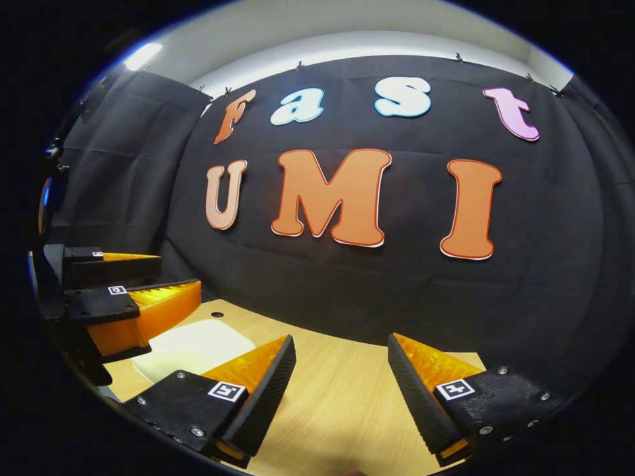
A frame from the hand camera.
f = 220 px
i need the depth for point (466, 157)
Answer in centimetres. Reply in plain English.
The range from the camera to point (466, 157) is 43.7 cm.
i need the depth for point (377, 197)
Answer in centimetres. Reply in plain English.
The range from the camera to point (377, 197) is 54.4 cm.
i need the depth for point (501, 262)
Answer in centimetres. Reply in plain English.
The range from the camera to point (501, 262) is 41.7 cm.
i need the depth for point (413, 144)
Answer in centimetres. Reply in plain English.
The range from the camera to point (413, 144) is 49.4 cm.
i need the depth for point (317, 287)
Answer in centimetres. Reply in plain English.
The range from the camera to point (317, 287) is 64.3 cm.
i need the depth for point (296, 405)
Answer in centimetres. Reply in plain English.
The range from the camera to point (296, 405) is 32.5 cm.
